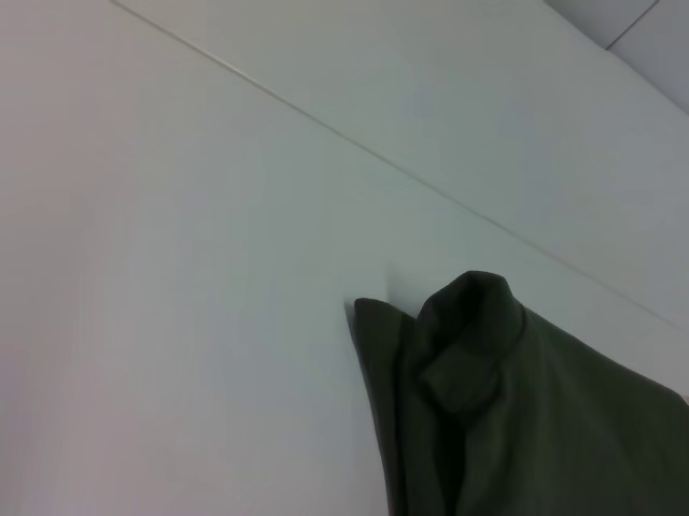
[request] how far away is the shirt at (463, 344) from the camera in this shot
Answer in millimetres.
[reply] About 263 millimetres.
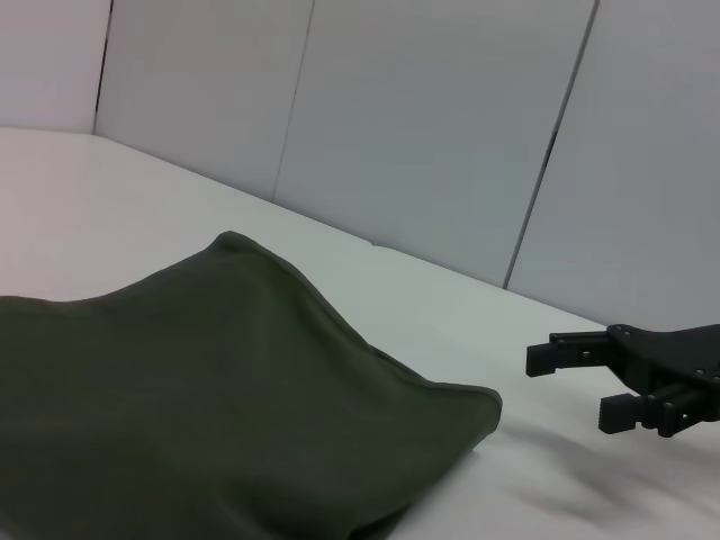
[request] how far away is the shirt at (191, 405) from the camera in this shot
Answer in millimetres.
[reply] About 392 millimetres.
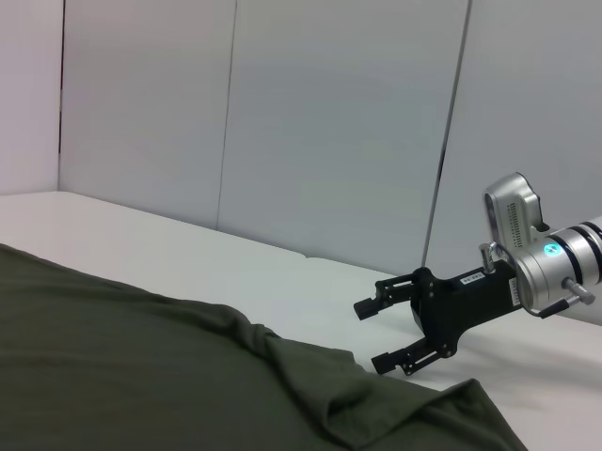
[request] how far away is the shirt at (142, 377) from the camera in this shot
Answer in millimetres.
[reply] About 492 millimetres.
